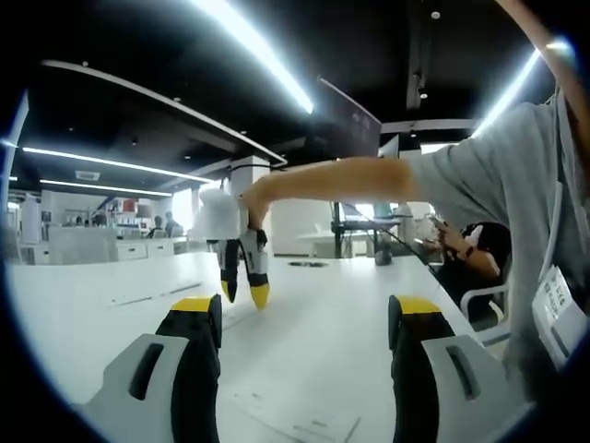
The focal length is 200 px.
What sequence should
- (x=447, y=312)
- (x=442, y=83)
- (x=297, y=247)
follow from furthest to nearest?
(x=297, y=247) > (x=442, y=83) > (x=447, y=312)

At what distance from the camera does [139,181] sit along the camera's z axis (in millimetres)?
4369

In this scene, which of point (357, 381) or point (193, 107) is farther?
point (193, 107)

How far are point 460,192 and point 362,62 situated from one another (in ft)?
9.502

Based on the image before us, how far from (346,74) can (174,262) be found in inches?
121.90

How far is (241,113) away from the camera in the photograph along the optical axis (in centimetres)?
300.8

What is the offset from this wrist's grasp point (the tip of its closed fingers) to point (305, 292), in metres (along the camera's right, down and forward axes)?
(0.008, 0.120, 0.305)

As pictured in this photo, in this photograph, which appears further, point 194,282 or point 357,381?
point 194,282

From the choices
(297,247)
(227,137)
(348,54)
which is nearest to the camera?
(348,54)

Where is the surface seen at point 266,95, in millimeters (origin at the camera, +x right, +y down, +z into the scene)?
(-577, -1948, 2636)

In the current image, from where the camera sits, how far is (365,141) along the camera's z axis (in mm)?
1104

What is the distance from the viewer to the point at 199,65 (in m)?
1.652

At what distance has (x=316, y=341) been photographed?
21.7 cm

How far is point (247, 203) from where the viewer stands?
0.305 metres

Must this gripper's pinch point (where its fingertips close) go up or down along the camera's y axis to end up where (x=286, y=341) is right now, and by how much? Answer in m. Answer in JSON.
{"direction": "down", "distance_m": 0.111}

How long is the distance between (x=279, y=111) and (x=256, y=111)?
41.2 centimetres

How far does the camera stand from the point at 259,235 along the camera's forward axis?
0.295 metres

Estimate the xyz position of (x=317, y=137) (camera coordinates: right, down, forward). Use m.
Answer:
(0.070, -0.392, 0.889)

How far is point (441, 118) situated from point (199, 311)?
4.948 m

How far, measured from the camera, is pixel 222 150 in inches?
163.05

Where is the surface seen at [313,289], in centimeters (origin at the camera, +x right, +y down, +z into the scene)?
(2.6, 17.1, 44.9)

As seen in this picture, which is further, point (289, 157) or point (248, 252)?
point (289, 157)

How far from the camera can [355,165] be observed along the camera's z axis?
292 millimetres

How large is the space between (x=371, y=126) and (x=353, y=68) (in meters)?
1.956

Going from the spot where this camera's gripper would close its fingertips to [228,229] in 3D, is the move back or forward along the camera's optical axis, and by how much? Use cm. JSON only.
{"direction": "forward", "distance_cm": 13.5}

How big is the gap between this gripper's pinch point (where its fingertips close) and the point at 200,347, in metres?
0.075

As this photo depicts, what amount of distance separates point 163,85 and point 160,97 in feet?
0.705
